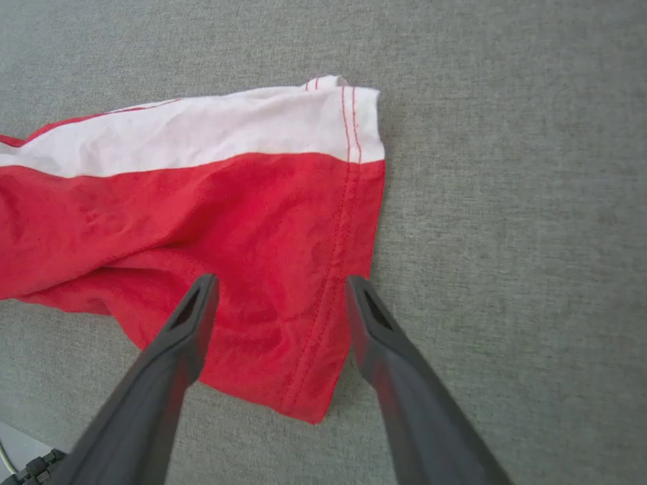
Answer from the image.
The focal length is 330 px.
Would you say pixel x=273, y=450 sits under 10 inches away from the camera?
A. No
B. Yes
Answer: B
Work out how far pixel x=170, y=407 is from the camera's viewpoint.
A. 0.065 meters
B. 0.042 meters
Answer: A
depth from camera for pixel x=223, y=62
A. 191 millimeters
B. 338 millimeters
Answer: A
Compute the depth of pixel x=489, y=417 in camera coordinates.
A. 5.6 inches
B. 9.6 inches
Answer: A
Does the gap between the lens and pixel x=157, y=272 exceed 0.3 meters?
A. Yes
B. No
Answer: B
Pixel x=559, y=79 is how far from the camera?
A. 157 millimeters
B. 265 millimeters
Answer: A
